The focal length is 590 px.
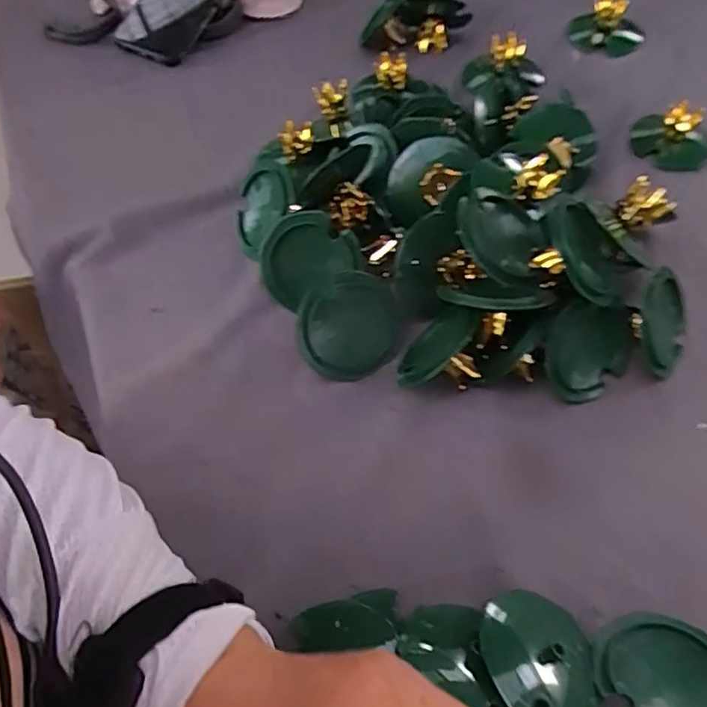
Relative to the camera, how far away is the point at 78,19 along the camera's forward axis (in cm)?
77.0

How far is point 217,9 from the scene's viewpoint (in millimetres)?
731

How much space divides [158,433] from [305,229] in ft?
0.592

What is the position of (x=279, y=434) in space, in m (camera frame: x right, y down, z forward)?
(-0.052, 0.057, 0.412)

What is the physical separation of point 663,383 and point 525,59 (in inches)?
14.64

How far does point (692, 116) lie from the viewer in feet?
1.787

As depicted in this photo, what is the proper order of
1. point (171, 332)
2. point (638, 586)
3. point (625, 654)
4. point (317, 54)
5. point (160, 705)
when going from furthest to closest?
point (317, 54) → point (171, 332) → point (638, 586) → point (625, 654) → point (160, 705)

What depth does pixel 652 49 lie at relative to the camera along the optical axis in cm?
64.7

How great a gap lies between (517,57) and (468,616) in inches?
20.65

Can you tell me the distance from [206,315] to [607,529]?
1.068ft

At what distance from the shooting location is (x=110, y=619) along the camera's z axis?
9.30 inches

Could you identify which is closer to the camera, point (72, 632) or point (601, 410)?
point (72, 632)

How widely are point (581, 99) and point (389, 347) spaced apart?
0.362m

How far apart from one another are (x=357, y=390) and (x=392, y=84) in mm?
346

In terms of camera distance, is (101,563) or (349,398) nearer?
(101,563)

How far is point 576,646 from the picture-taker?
33.7 cm

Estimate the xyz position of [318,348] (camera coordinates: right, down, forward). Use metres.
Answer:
(-0.025, -0.003, 0.424)

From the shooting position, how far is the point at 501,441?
0.402 metres

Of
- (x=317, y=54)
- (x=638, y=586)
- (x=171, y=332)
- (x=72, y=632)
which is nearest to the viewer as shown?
(x=72, y=632)

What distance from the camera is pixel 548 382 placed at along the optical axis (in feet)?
1.348

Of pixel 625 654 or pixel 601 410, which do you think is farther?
pixel 601 410

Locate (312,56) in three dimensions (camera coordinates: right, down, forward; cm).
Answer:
(-5.0, -36.6, 76.2)

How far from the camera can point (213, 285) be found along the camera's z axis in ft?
1.609
